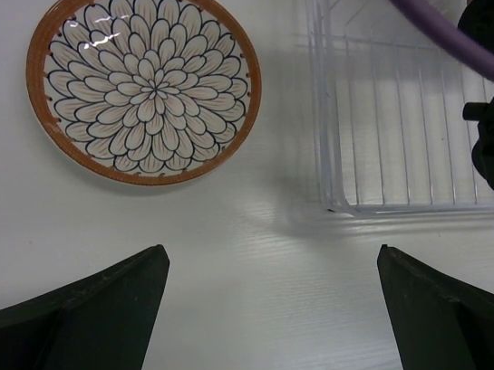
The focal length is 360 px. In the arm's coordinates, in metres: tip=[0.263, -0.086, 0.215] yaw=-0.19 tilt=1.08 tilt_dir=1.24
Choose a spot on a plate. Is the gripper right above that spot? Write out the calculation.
Plate: at (143, 80)
Spot straight below the gripper: (227, 266)
Offset right in the image ≈ -0.086 m
Offset up in the image ≈ 0.179 m
Image right, in the arm's axes = (cos(yaw), sin(yaw)) = (cos(-0.19), sin(-0.19)) = (0.982, -0.189)
Image up, in the arm's axes = (-sin(yaw), cos(yaw)) = (0.189, 0.982)
Move = offset right × image right + offset up × image up = -0.086 × (0.982, -0.189) + 0.179 × (0.189, 0.982) = (-0.051, 0.192) m
Target = tip + move = (0.263, -0.086) + (-0.051, 0.192) = (0.212, 0.106) m
Length of the move = √((-0.051)² + 0.192²) = 0.199 m
Lined up (within 0.02 m)? 0.199 ≥ 0.02, so no
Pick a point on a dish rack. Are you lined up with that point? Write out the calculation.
Dish rack: at (395, 140)
Spot straight below the gripper: (227, 266)
Offset right in the image ≈ 0.190 m
Offset up in the image ≈ 0.145 m
Image right, in the arm's axes = (cos(yaw), sin(yaw)) = (cos(-0.19), sin(-0.19)) = (0.982, -0.189)
Image up, in the arm's axes = (-sin(yaw), cos(yaw)) = (0.189, 0.982)
Move = offset right × image right + offset up × image up = 0.190 × (0.982, -0.189) + 0.145 × (0.189, 0.982) = (0.214, 0.106) m
Target = tip + move = (0.263, -0.086) + (0.214, 0.106) = (0.477, 0.020) m
Length of the move = √(0.214² + 0.106²) = 0.239 m
Lined up (within 0.02 m)? 0.239 ≥ 0.02, so no
